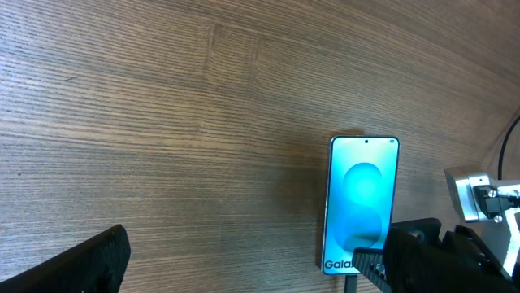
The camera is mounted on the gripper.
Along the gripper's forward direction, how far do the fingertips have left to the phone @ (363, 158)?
15.0 centimetres.

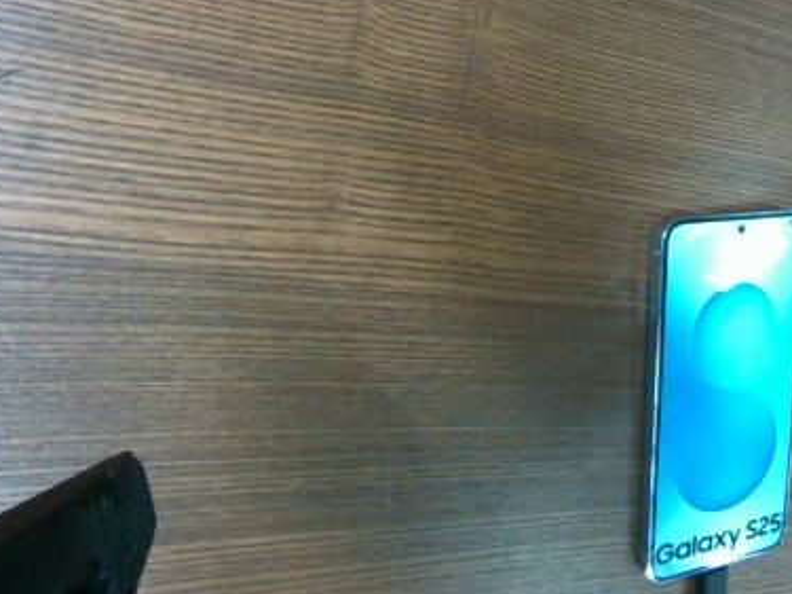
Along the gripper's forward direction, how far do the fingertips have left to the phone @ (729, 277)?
15.6 centimetres.

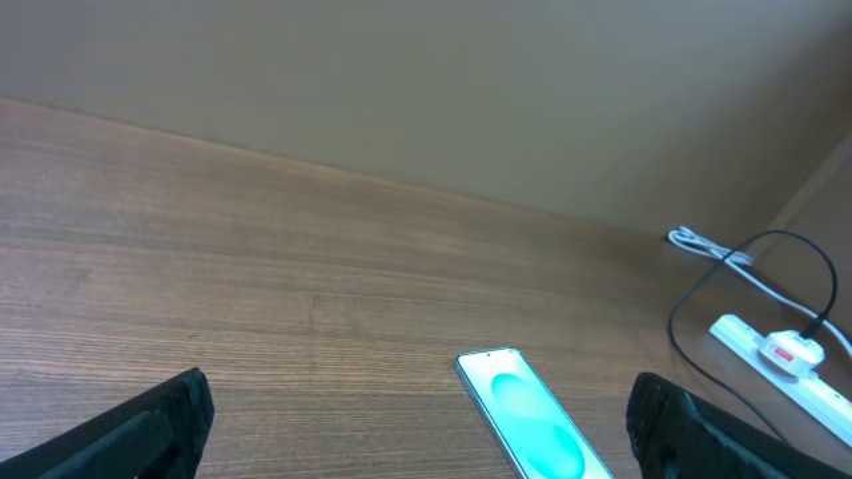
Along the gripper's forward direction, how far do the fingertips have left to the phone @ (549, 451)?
14.0 centimetres.

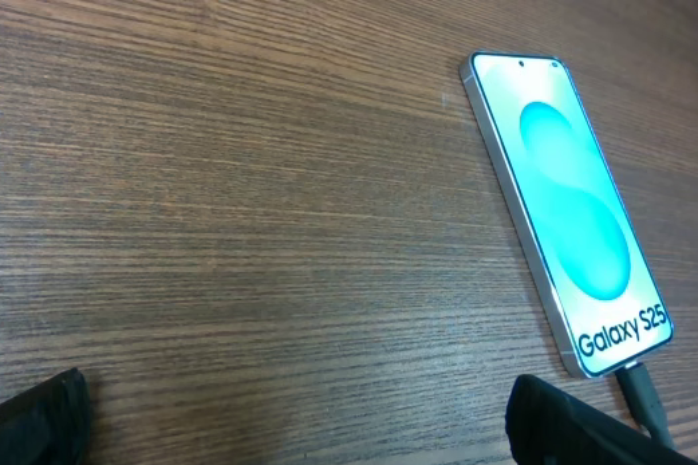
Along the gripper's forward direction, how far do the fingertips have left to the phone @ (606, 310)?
7.8 centimetres.

